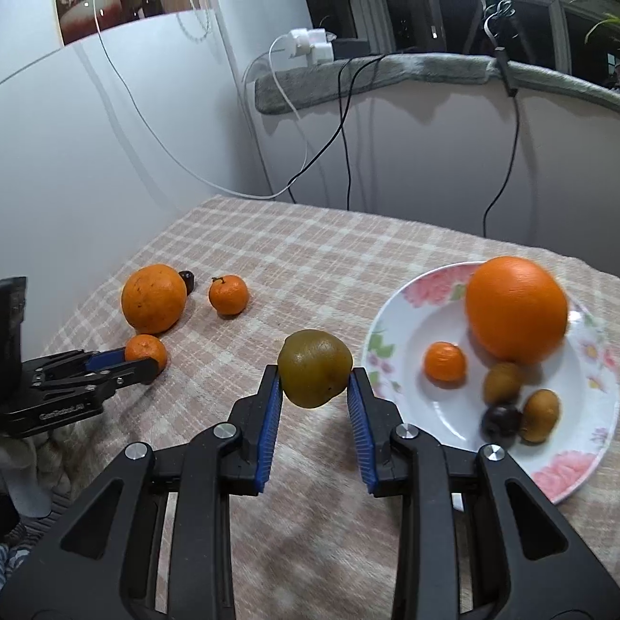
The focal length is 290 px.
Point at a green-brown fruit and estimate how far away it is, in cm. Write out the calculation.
Position in the image: (314, 367)
Edges: (277, 359), (348, 379)
Size in the image = sqrt((348 - 277)^2 + (379 - 359)^2) = 74 px
Physical size: about 3.0 cm
Distance from the camera = focal length * physical size / size in the image = 290 * 3.0 / 74 = 11.8 cm
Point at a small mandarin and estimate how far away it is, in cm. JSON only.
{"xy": [445, 361], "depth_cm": 16.3}
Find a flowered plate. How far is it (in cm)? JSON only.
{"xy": [409, 310], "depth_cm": 19.5}
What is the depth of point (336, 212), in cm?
36.3
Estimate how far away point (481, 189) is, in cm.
37.0
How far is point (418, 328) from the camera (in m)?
0.19
